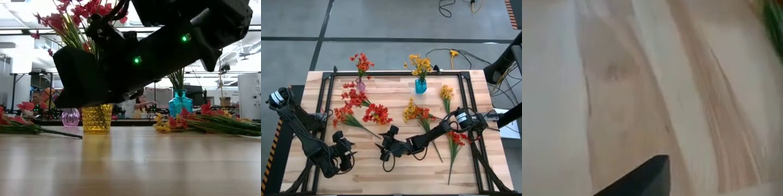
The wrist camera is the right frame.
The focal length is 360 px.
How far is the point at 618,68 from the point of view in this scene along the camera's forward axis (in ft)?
0.77

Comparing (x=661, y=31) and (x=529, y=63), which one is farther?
(x=661, y=31)

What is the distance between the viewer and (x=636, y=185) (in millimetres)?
84

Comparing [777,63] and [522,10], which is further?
[522,10]

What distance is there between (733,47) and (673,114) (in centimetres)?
8.5

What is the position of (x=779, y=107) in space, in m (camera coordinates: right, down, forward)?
(0.076, 0.005, 0.210)

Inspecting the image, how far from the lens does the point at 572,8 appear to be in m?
0.29

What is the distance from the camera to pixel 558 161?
0.585ft

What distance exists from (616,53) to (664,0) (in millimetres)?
87

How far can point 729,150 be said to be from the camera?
7.21 inches

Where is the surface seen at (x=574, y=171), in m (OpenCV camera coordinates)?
(-0.034, 0.034, 0.174)

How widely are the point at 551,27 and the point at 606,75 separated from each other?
0.07 m

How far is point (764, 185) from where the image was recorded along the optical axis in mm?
166

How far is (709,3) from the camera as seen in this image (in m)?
0.31

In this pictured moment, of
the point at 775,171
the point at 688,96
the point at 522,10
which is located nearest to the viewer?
the point at 775,171

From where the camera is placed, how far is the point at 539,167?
0.578 feet

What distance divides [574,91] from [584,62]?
1.13 inches

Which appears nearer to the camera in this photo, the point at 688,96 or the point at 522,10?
the point at 688,96

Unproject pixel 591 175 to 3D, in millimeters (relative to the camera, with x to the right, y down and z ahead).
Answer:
(-26, 35, 172)

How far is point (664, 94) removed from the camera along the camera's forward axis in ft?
0.71

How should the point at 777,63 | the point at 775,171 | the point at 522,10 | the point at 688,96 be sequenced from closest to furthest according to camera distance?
the point at 775,171
the point at 688,96
the point at 777,63
the point at 522,10
